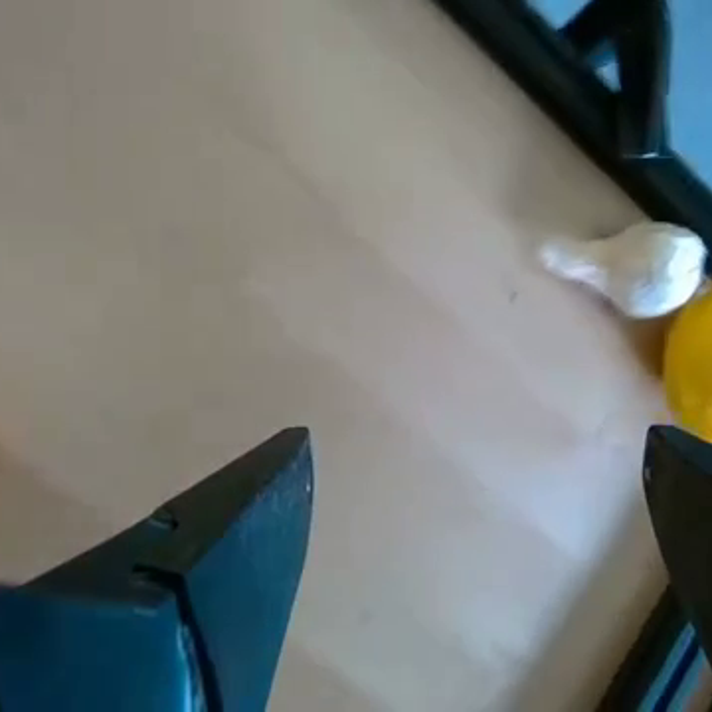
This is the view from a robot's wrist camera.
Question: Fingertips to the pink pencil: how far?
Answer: No pink pencil visible.

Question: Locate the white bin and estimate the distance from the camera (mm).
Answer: No white bin in this image.

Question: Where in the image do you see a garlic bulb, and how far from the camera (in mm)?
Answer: (635,264), 268 millimeters

